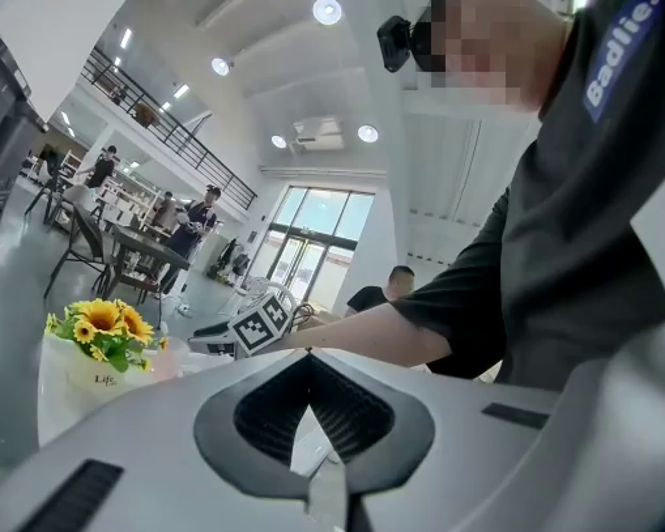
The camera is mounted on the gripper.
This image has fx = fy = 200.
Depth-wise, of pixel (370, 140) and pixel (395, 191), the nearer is pixel (395, 191).
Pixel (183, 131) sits 4.11 m from the camera.
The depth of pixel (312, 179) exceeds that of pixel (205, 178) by 1.42 m.
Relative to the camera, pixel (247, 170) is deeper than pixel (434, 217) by 3.23 m.
